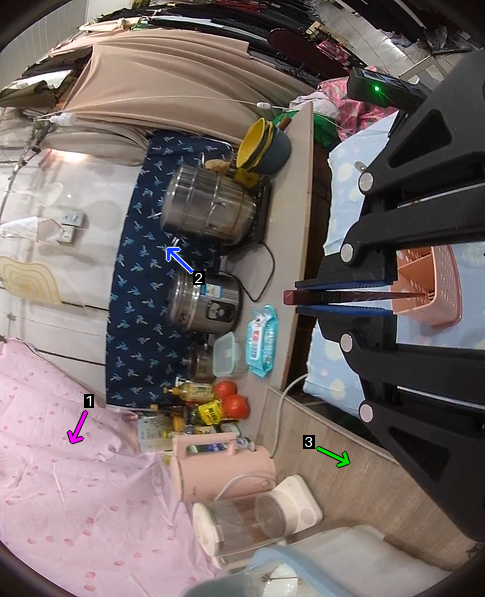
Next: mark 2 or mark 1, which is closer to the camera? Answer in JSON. {"answer": "mark 1"}
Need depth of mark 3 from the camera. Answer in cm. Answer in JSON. {"answer_cm": 29.4}
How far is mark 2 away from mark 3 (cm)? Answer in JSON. {"answer_cm": 103.9}
